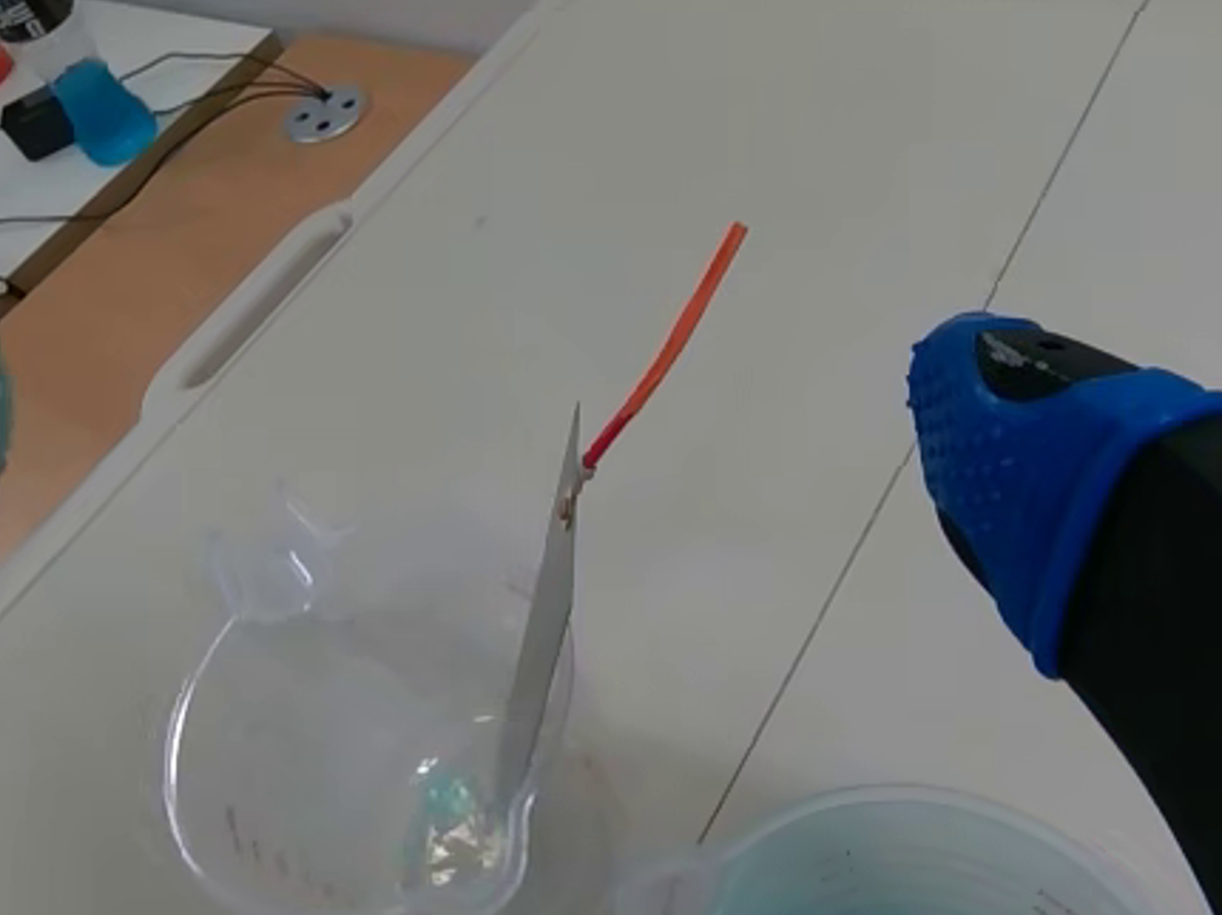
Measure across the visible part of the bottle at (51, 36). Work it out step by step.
Actual size ≈ 6.2 cm
Endpoints: (20, 57), (84, 15)
Apparent size = √((84 − 20)² + (57 − 15)²) = 77 px
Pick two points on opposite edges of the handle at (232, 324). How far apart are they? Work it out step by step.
Actual size ≈ 12.6 cm
Endpoints: (145, 415), (344, 209)
Apparent size = √((344 − 145)² + (415 − 209)²) = 286 px
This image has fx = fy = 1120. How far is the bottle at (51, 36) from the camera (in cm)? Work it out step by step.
Depth = focal length × actual size / apparent size = 1120 × 6.2 / 77 = 90.2 cm
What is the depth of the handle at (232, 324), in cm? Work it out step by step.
Depth = focal length × actual size / apparent size = 1120 × 12.6 / 286 = 49.3 cm
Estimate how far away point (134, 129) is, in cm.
97.0
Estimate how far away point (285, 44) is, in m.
1.06
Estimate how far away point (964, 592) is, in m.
0.31
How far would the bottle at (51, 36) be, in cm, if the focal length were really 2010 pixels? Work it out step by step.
Depth = focal length × actual size / apparent size = 2010 × 6.2 / 77 = 161.8 cm
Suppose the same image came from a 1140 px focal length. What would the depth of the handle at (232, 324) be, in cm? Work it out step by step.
Depth = focal length × actual size / apparent size = 1140 × 12.6 / 286 = 50.2 cm
